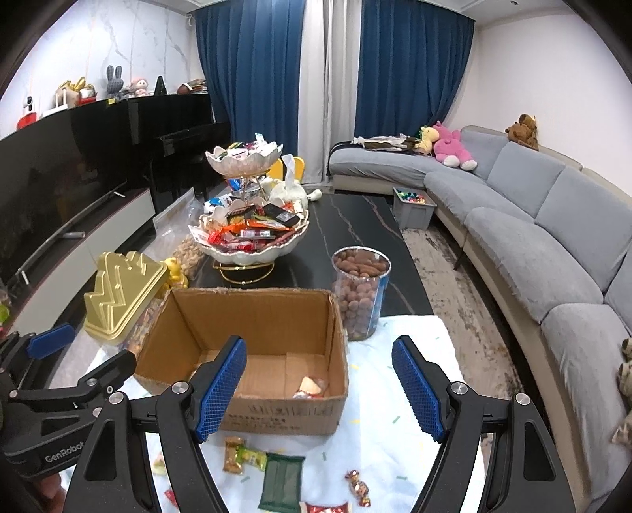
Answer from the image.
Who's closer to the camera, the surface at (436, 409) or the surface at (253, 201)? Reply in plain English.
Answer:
Between the surface at (436, 409) and the surface at (253, 201), the one more in the foreground is the surface at (436, 409).
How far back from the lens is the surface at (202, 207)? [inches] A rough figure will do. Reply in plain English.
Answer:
From where the picture was taken, the surface at (202, 207) is about 25 in away.
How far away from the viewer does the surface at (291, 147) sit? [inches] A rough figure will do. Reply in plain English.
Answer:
The surface at (291, 147) has a depth from the camera of 89 in.
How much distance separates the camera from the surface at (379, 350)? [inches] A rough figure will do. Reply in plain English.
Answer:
The surface at (379, 350) has a depth from the camera of 16 in.
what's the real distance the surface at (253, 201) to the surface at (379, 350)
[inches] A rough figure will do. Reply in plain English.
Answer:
The surface at (379, 350) lies at a distance from the surface at (253, 201) of about 20 in.
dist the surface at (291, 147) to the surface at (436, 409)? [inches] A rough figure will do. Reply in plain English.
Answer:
As the crow flies, the surface at (291, 147) to the surface at (436, 409) is 102 in.
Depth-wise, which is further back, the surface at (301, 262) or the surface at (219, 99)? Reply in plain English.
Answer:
Of the surface at (301, 262) and the surface at (219, 99), the one with the larger depth is the surface at (219, 99).
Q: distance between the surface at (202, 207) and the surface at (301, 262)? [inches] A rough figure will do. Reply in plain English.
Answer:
The distance separating the surface at (202, 207) and the surface at (301, 262) is roughly 13 in.
